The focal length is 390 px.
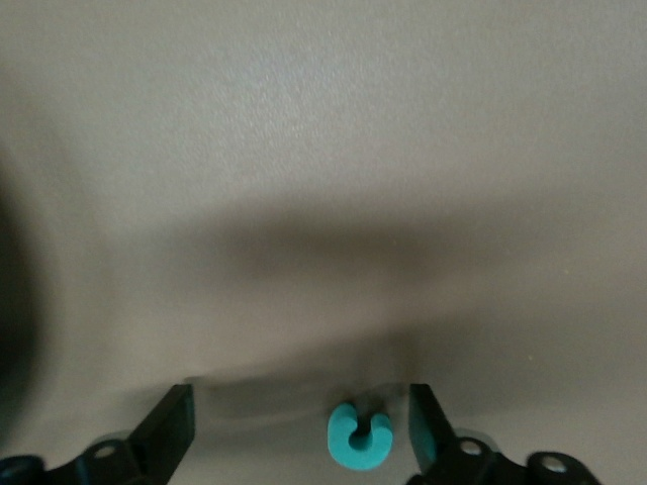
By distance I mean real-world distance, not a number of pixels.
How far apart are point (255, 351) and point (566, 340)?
0.12m

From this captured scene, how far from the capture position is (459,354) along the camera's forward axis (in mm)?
148

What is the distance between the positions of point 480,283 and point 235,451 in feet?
0.38

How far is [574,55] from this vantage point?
13.0cm

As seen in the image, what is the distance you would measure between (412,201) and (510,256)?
0.04 m

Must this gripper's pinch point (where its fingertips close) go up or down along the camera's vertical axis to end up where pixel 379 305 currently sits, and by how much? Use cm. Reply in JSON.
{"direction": "up", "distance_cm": 4.1}

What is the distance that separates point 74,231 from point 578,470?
0.17 metres

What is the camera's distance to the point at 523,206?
0.454 ft

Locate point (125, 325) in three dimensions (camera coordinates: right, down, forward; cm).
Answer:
(-7.6, 3.0, 14.6)

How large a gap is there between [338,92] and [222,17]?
4.5cm

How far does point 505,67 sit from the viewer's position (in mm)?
131

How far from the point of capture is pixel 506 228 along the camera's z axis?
0.14m

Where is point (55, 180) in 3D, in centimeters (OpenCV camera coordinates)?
(-9.6, -2.4, 13.7)

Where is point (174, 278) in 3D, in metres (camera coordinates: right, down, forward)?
(-0.056, 0.012, 0.143)

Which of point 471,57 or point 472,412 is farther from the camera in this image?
point 472,412

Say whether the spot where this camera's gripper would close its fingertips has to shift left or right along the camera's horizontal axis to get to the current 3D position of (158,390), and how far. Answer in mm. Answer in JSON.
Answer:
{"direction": "left", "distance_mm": 55}

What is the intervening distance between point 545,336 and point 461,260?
0.04 metres

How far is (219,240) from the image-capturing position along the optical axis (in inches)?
5.56

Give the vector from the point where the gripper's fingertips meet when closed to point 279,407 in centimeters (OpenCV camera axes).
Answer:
(-0.8, 0.0, -1.2)

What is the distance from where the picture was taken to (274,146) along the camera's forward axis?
0.444 feet

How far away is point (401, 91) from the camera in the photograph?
132mm

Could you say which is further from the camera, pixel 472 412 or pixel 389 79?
pixel 472 412

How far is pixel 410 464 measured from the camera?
0.512 ft

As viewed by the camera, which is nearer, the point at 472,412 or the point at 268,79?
the point at 268,79

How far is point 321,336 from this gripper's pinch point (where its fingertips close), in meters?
0.03
